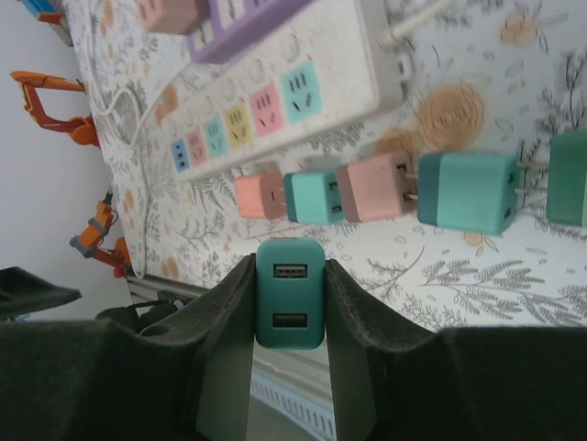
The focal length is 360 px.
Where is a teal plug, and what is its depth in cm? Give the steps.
Pixel: (291, 294)
Opposite edges: (290, 238), (290, 349)
Size in pixels = 349 - 238 = 111 px
Physical size ≈ 4.0 cm
Distance = focal length · physical size / size in pixels = 360 · 4.0 / 111 = 13.0 cm
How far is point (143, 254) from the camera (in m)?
0.685
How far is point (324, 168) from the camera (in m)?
0.291
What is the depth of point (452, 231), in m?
0.224
